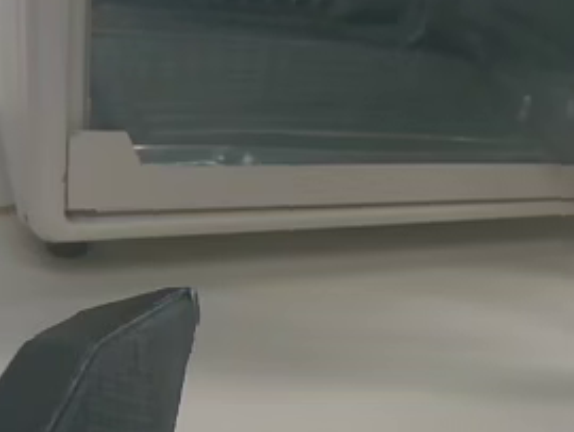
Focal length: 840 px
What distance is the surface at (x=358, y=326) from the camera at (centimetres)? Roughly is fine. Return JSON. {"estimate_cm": 29}
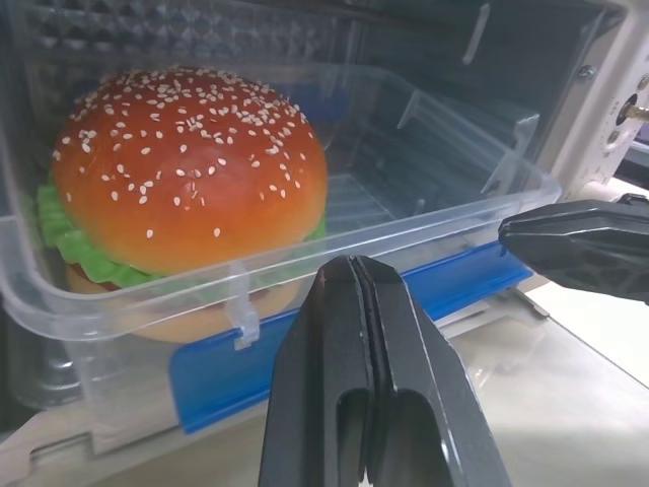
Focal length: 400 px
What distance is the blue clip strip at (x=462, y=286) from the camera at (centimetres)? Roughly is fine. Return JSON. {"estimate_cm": 19}
